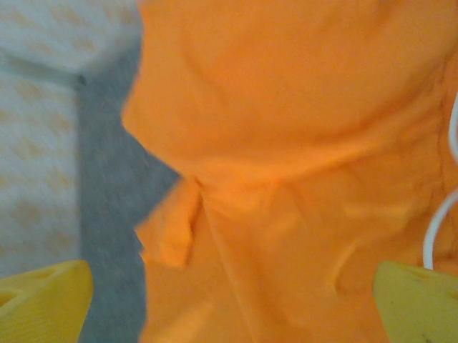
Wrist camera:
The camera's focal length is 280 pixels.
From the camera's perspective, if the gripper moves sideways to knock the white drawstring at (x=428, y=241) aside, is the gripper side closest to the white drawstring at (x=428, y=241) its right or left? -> right
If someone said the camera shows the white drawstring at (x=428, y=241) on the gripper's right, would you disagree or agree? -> agree
